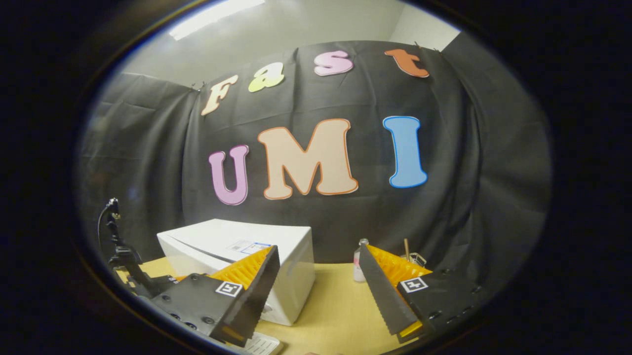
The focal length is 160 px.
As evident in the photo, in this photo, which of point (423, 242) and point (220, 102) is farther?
point (220, 102)

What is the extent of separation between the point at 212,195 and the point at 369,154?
0.762 metres

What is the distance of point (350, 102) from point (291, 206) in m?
0.515

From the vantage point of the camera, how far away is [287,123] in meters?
0.589

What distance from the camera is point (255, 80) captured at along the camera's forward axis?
2.105 ft

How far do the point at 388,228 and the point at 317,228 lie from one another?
269mm

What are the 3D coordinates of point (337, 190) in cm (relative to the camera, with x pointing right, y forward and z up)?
(7.3, 55.2, -3.6)

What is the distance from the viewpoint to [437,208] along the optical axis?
47.3 centimetres

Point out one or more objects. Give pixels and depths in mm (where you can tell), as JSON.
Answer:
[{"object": "small bottle", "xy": [358, 271]}, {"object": "microwave", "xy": [237, 246], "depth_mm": 299}]

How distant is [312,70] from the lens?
0.575 metres

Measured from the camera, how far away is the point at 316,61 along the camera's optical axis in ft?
1.881

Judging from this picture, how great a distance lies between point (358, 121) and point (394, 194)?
0.327m

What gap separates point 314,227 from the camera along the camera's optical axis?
571 millimetres

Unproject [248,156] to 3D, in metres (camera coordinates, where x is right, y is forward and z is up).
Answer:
(-0.293, 0.626, 0.121)

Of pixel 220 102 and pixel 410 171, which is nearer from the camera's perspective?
pixel 410 171

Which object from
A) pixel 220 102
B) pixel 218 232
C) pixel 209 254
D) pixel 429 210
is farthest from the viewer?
pixel 220 102

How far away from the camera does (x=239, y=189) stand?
2.091 feet

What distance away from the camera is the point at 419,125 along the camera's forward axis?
18.90 inches
